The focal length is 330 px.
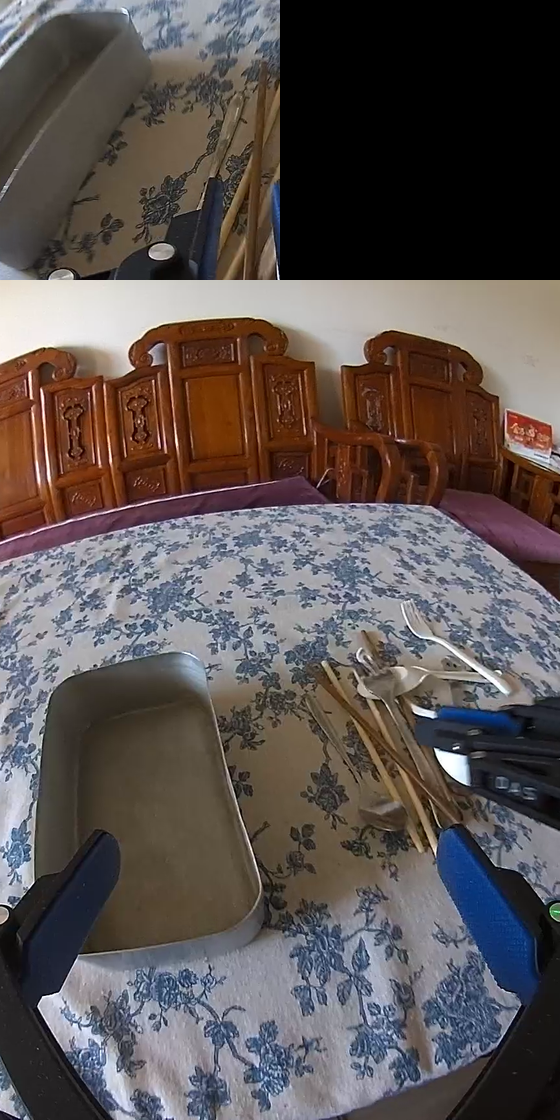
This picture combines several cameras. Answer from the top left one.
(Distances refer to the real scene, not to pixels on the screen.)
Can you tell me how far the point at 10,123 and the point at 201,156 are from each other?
0.196 meters

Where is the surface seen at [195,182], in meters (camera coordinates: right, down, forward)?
(0.033, 0.026, 0.198)

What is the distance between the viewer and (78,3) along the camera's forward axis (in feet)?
1.464

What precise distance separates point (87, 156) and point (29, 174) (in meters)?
0.052

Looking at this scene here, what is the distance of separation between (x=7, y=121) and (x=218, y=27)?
8.66 inches

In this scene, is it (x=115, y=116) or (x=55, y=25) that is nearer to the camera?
(x=115, y=116)

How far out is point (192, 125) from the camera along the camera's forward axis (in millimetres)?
225

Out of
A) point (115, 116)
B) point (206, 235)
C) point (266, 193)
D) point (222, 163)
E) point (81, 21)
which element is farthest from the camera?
point (81, 21)

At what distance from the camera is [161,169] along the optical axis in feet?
0.706

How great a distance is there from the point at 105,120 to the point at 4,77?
4.84 inches

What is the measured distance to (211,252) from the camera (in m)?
0.085

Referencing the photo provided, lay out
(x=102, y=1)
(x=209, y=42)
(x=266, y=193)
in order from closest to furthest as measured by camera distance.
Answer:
(x=266, y=193)
(x=209, y=42)
(x=102, y=1)

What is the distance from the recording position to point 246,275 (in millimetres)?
151

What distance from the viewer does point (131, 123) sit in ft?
0.826

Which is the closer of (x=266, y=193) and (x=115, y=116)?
(x=266, y=193)

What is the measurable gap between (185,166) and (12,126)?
0.187 metres

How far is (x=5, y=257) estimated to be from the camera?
19.6 cm

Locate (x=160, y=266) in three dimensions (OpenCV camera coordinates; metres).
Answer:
(0.004, 0.031, 0.077)

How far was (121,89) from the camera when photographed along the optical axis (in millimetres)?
250

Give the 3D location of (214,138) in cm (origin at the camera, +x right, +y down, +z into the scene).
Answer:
(4.9, -0.1, 21.2)

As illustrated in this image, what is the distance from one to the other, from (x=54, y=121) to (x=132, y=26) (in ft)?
0.319

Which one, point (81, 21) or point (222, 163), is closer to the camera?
point (222, 163)

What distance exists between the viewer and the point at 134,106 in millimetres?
262
